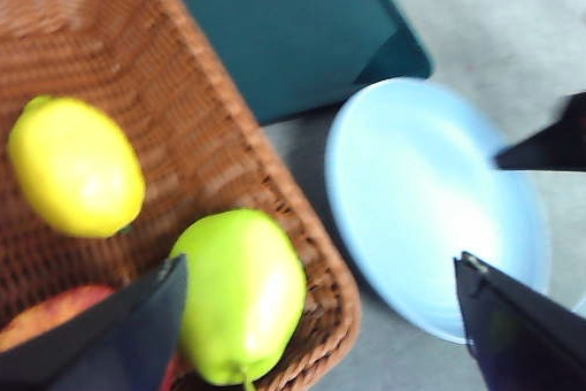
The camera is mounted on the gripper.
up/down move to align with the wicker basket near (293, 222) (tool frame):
64mm down
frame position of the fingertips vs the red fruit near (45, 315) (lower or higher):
Higher
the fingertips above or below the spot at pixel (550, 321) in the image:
Above
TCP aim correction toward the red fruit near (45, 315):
111mm to the left; 58mm down
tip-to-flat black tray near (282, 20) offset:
36mm to the left; 31mm up; 354mm forward
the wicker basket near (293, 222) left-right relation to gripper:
Left
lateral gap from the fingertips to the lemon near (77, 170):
115mm to the left
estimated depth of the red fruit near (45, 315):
210mm
